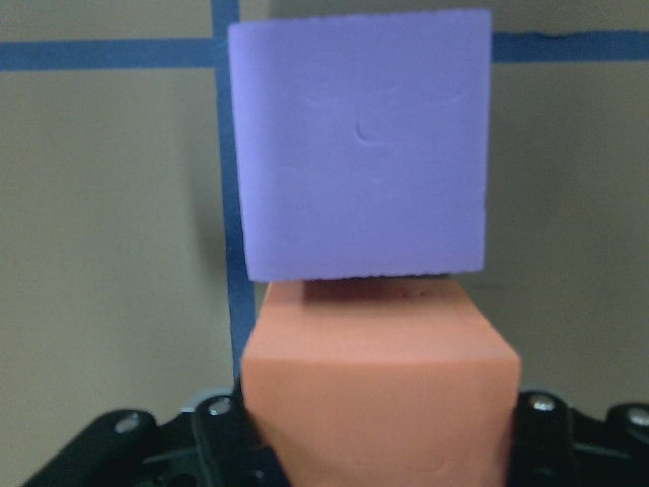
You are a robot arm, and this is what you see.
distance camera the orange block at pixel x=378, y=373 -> About 106 millimeters.
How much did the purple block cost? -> Can't tell from the photo
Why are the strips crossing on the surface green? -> The strips crossing on the surface are blue, not green.
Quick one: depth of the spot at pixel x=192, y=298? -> About 187 millimeters.
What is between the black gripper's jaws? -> An orange block
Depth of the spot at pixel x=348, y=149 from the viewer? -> About 104 millimeters.
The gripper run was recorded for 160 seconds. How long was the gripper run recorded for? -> 160 seconds
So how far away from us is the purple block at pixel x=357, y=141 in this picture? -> About 103 millimeters.
